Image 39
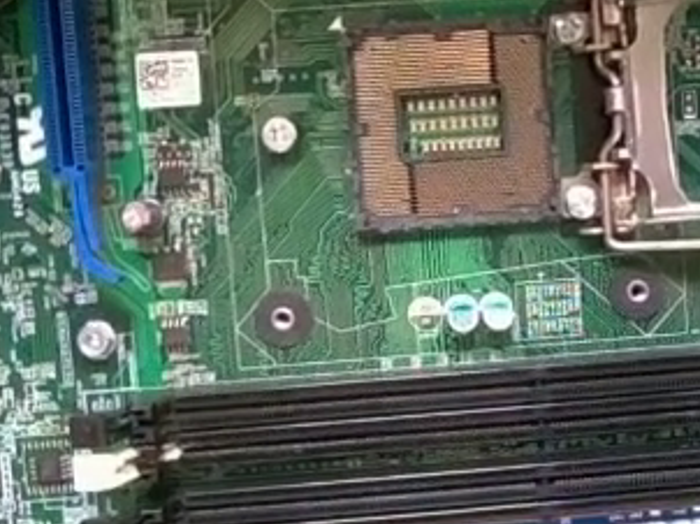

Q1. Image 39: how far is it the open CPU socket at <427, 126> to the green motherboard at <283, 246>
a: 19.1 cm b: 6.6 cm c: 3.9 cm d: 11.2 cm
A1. c

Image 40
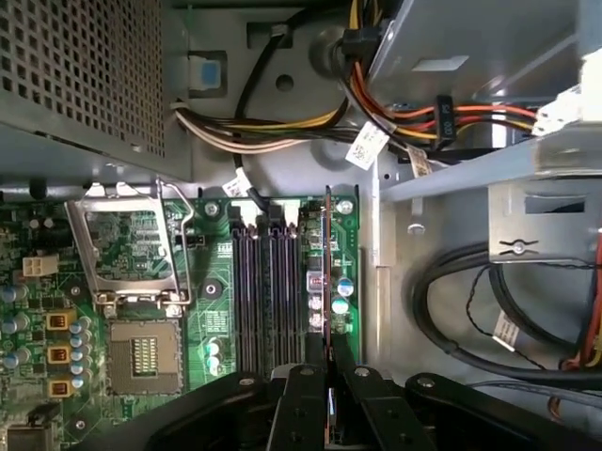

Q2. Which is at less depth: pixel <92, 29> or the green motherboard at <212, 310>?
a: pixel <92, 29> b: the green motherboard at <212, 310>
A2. a

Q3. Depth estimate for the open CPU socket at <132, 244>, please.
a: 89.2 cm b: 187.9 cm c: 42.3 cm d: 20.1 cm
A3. d

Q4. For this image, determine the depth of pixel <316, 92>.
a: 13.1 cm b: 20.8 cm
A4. b

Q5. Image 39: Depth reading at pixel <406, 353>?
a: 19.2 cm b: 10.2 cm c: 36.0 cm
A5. a

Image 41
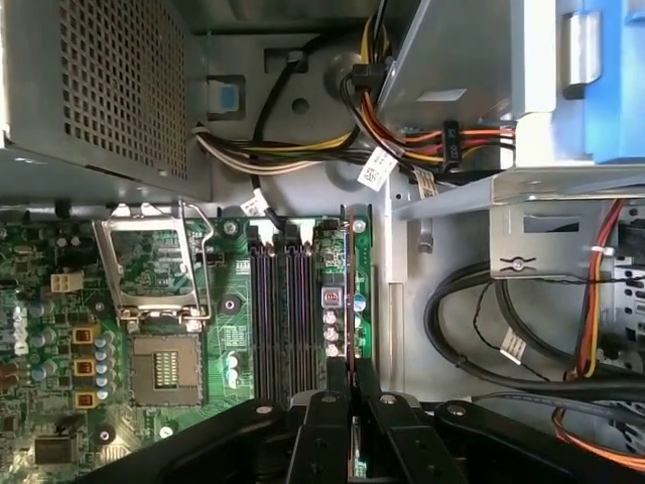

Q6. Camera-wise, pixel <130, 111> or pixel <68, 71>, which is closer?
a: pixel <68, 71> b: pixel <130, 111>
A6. a

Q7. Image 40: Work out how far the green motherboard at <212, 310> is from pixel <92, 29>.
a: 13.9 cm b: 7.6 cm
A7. a

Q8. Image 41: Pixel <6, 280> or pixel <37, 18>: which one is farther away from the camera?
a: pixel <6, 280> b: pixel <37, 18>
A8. a

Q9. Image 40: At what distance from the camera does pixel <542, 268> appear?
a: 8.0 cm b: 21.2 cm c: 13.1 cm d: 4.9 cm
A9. b

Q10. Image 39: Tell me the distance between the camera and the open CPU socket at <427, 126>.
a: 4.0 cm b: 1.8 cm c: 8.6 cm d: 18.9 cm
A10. d

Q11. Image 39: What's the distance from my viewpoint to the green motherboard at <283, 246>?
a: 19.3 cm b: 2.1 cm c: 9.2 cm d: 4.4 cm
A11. a

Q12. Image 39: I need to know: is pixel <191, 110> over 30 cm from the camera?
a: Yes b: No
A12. b

